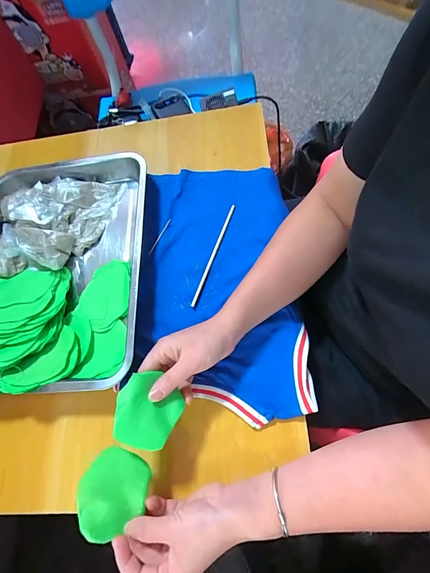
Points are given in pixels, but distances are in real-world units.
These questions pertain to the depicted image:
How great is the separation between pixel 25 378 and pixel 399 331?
415mm

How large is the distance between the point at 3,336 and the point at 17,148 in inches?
20.66

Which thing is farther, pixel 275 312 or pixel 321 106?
pixel 321 106

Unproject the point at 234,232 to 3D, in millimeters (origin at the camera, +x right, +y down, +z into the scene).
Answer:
(31, -84, 458)

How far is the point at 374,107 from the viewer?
11.28 inches

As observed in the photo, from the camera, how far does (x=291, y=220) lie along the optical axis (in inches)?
15.37

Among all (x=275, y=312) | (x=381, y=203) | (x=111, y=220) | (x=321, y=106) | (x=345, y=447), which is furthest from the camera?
(x=321, y=106)

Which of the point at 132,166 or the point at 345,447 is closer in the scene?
the point at 345,447

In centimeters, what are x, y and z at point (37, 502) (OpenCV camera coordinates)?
(-21.4, 26.1, 35.7)

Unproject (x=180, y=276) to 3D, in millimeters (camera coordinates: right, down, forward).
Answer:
(-51, -15, 430)

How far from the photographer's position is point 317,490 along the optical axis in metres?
0.283

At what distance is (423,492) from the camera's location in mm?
262

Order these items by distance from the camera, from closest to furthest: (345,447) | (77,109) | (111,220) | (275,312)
1. (345,447)
2. (275,312)
3. (111,220)
4. (77,109)

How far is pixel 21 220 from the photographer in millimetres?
469

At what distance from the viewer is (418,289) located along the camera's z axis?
22.6cm

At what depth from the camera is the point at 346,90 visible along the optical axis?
188.4 centimetres

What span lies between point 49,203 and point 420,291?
1.712 feet

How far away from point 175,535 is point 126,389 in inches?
5.43

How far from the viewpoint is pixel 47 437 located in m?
0.384

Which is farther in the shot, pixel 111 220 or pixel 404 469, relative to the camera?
pixel 111 220

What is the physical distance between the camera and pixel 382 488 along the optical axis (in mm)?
271

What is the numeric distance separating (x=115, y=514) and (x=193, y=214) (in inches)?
15.35

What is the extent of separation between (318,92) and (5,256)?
2108 mm
